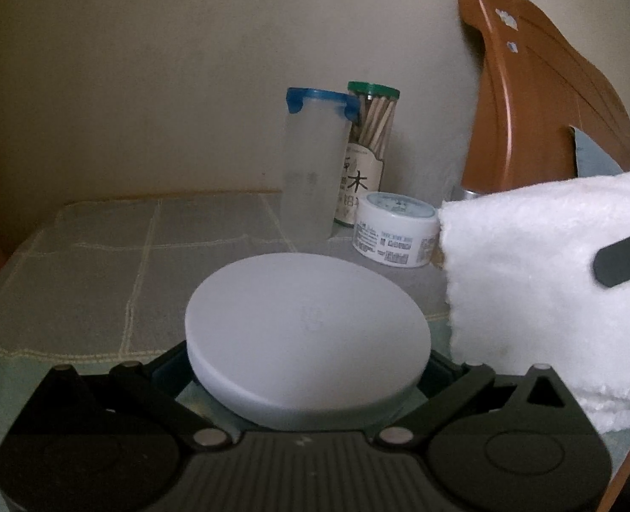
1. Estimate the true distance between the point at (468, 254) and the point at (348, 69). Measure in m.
Close to 0.429 m.
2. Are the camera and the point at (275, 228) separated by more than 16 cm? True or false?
true
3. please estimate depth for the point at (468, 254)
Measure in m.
The point at (468, 254) sits about 0.162 m away.
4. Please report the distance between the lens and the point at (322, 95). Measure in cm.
It's about 27.8 cm away.
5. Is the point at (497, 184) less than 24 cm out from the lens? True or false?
false
